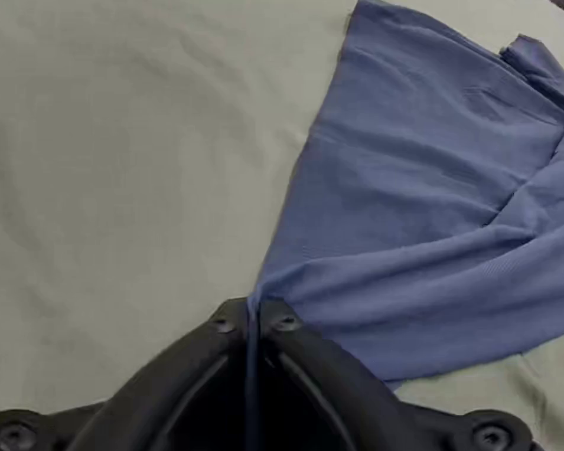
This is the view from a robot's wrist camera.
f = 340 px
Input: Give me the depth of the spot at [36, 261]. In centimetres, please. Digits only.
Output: 14.6
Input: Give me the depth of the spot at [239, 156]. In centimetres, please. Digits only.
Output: 20.2
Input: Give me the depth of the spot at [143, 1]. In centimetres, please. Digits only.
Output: 32.1
